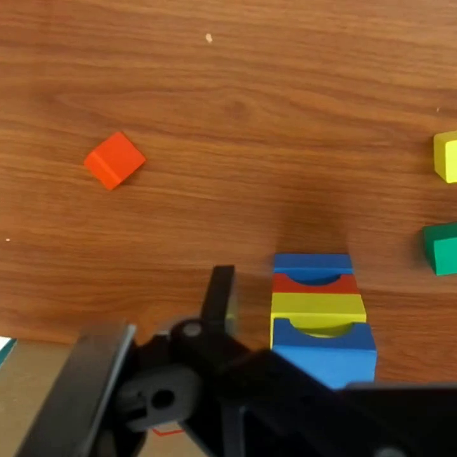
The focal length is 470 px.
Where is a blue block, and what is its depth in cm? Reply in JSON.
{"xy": [311, 268], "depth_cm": 34.8}
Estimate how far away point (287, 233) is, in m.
0.37
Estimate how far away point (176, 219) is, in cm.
36.8
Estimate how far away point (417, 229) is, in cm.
36.3
